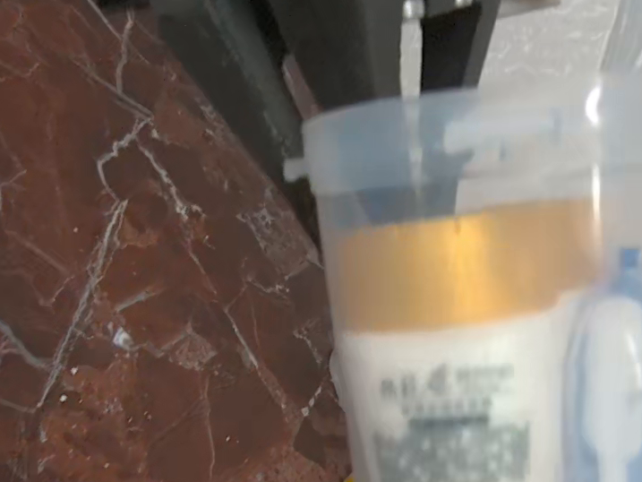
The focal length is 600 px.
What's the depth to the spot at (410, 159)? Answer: I'd say 3.8 in.
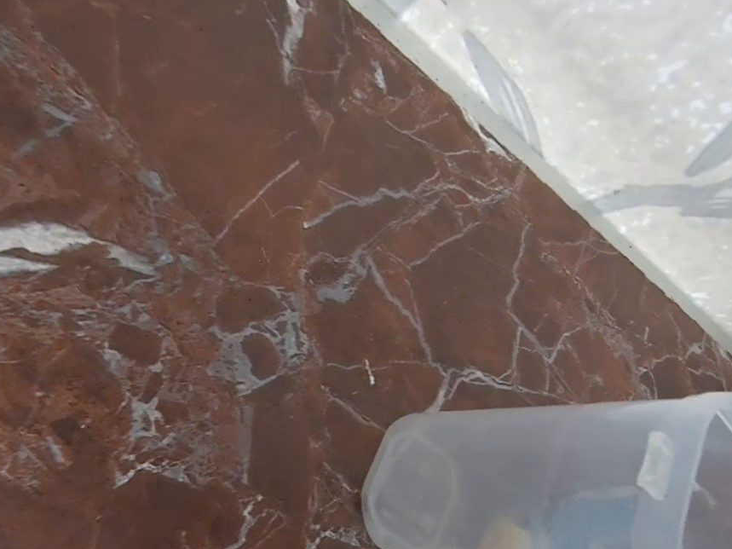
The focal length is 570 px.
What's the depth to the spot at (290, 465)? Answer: I'd say 9.5 in.
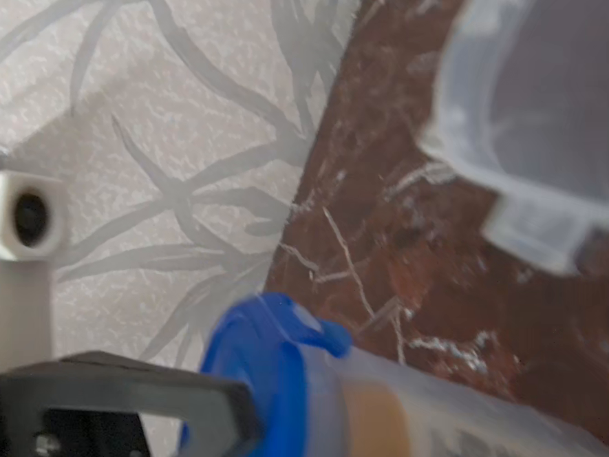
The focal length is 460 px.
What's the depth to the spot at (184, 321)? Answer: I'd say 23.0 in.
